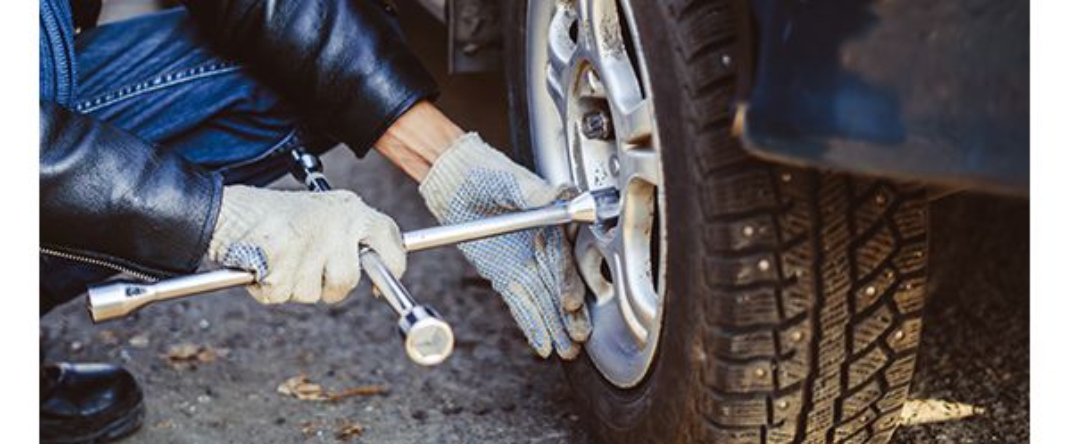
For the white knit glove @ x=518, y=252, the width is 9 centimeters.
Judging true size, the larger of the dry leaf @ x=322, y=393 and the chrome lug wrench @ x=395, y=295 is the chrome lug wrench.
